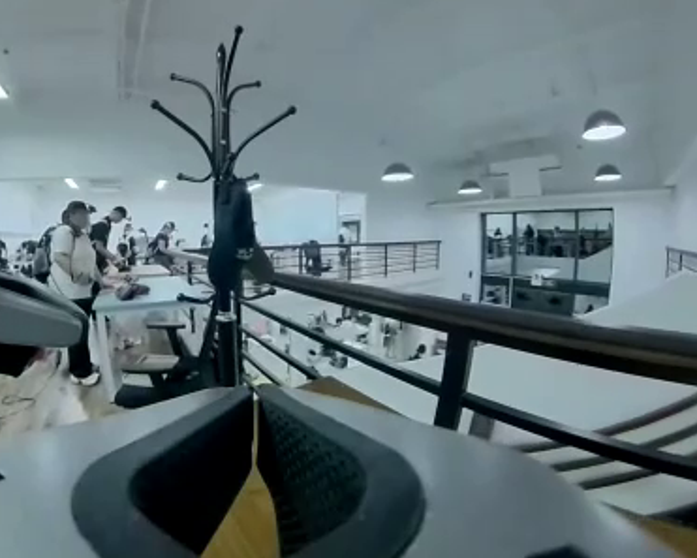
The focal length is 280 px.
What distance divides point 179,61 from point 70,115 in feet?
5.728

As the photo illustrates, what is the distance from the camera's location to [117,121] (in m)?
2.653

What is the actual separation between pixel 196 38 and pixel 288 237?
3.663 m

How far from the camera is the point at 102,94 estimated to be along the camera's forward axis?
237.9cm

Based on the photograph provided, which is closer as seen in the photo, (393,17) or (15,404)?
(15,404)

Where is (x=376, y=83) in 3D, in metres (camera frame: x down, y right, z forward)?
(-2.820, 0.567, 3.767)

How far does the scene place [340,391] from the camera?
2.741ft

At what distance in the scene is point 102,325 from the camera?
1.423m

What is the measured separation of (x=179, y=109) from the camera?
304.4 cm

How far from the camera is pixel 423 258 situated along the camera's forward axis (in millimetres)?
6644

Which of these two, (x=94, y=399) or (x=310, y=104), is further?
(x=310, y=104)

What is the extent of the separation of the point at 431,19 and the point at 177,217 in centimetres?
436.7

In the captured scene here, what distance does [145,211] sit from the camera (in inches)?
139.11

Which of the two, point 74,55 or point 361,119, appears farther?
point 361,119

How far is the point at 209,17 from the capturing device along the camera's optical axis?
1982mm

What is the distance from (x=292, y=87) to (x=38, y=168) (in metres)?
3.937

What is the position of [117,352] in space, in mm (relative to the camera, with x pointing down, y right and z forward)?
(821, -2254, 2225)

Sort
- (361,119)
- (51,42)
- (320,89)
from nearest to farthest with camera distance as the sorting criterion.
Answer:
(51,42) → (320,89) → (361,119)

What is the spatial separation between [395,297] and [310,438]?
756mm

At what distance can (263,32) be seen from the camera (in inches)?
95.75

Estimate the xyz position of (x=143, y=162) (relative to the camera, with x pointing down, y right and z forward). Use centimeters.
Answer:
(-166.2, -281.5, 310.8)

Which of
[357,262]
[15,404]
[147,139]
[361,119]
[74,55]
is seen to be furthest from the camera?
[357,262]

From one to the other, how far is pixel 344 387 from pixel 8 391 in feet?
8.494
